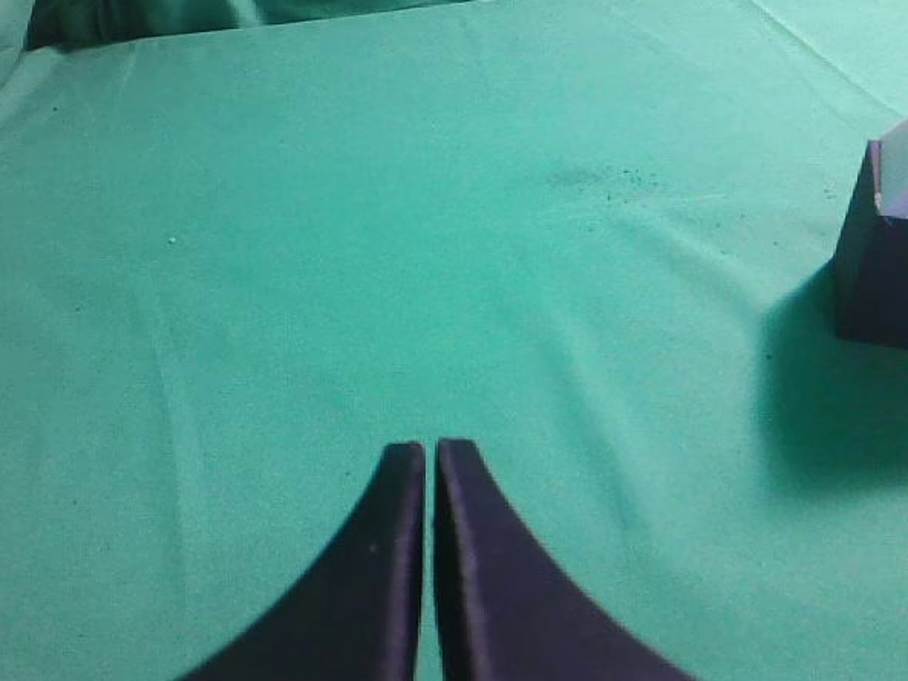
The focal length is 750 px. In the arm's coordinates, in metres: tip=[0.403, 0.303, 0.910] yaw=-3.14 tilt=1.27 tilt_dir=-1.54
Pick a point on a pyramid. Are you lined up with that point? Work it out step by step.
Pyramid: at (893, 173)
Where the gripper would land if lowered vertically: below the image
Offset right in the image ≈ 0.178 m
Offset up in the image ≈ 0.194 m
Image right, in the arm's axes = (cos(yaw), sin(yaw)) = (cos(-3.14), sin(-3.14)) = (-1.000, -0.002)
Image up, in the arm's axes = (-sin(yaw), cos(yaw)) = (0.002, -1.000)
Move = offset right × image right + offset up × image up = 0.178 × (-1.000, -0.002) + 0.194 × (0.002, -1.000) = (-0.178, -0.194) m
New position = tip + move = (0.403, 0.303) + (-0.178, -0.194) = (0.225, 0.109) m
Distance to move = √((-0.178)² + (-0.194)²) = 0.263 m
Lined up (within 0.02 m)? 0.263 ≥ 0.02, so no
